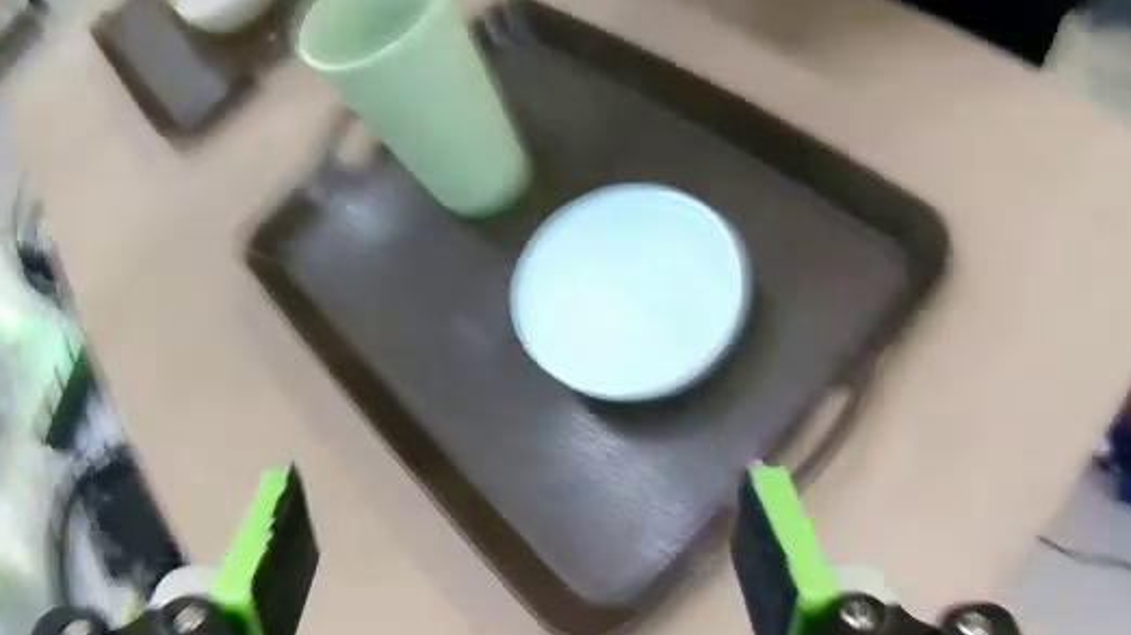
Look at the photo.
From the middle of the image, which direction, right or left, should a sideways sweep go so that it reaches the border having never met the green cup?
right
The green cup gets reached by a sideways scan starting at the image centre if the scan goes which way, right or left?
left
